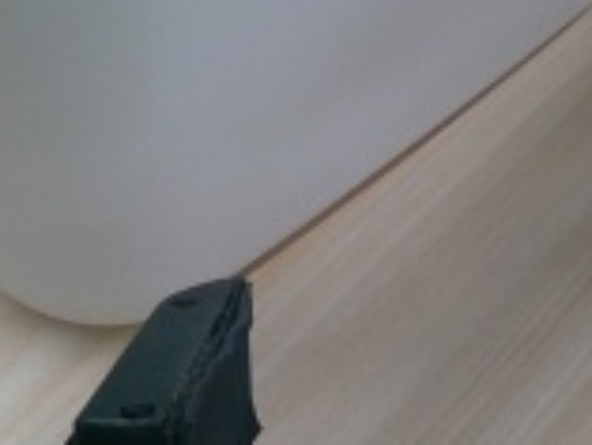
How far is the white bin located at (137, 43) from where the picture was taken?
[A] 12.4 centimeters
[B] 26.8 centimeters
A
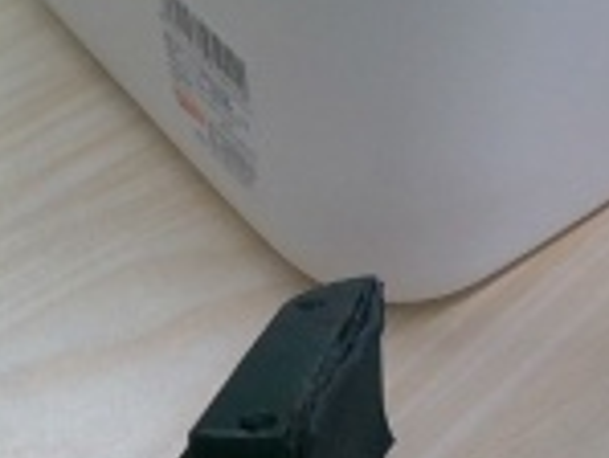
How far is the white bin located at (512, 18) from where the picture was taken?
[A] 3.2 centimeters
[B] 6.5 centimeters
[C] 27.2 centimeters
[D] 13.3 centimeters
D
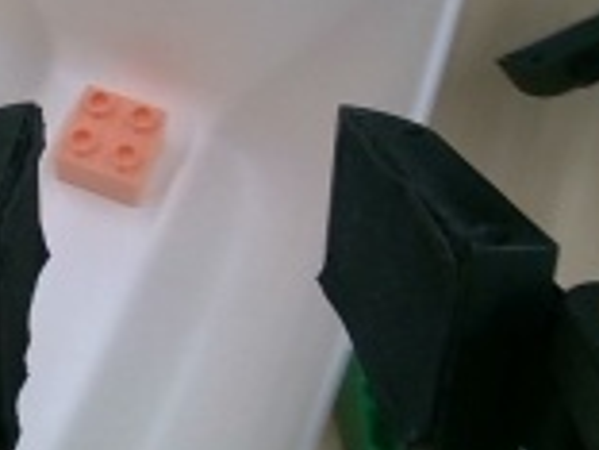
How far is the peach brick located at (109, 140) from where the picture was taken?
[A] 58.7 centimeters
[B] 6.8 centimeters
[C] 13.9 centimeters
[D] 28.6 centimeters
D
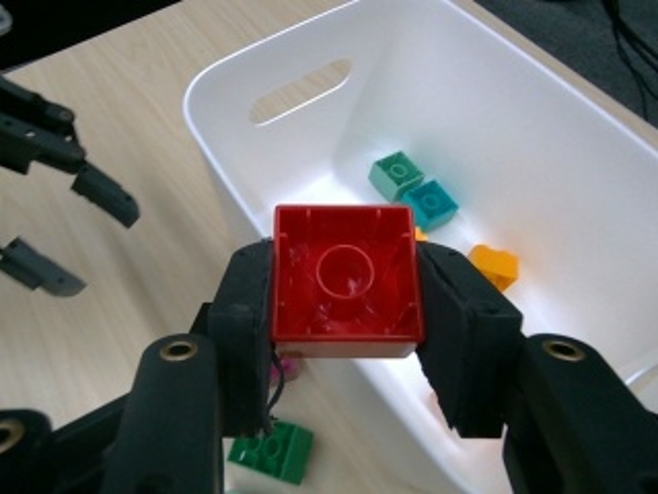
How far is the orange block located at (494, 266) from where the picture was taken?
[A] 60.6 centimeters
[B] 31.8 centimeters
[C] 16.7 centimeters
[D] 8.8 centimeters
B
